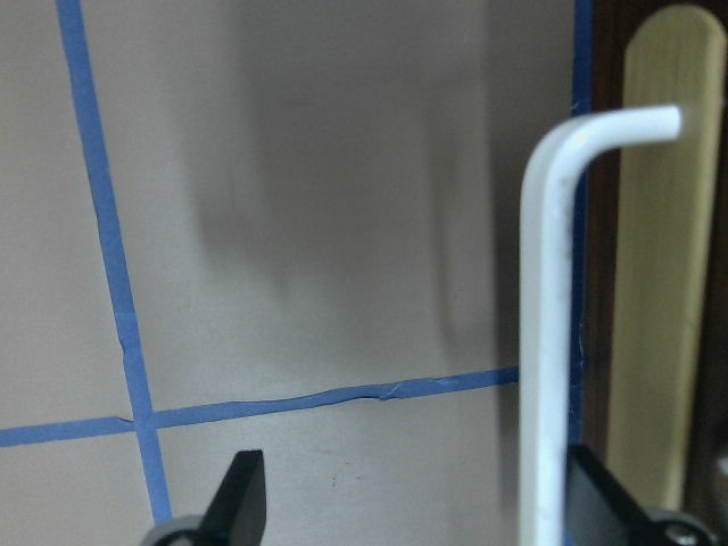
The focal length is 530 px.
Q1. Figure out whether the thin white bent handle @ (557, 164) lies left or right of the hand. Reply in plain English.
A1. In this image, the thin white bent handle @ (557, 164) sits on the gripper's right.

